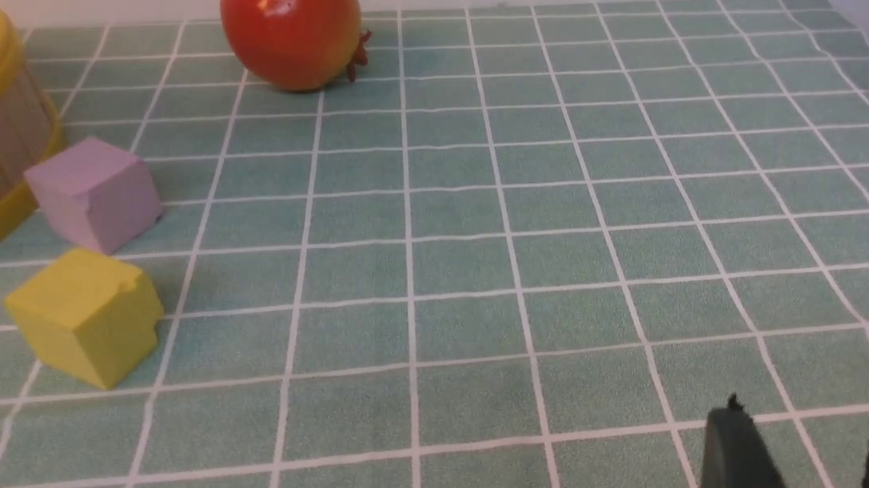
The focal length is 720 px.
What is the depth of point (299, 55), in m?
0.405
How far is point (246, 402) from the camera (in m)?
0.276
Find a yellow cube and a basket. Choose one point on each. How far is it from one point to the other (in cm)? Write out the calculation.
Yellow cube: pixel (85, 308), depth ~ 26.2 cm
Basket: pixel (32, 140), depth ~ 35.2 cm
Difference across the image ~ 11.1 cm
Depth difference = 35.2 - 26.2 = 9.0 cm
Distance = sqrt(difference across the image**2 + depth difference**2) = sqrt(11.1**2 + 9.0**2) = 14.3 cm
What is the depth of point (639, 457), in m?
0.265
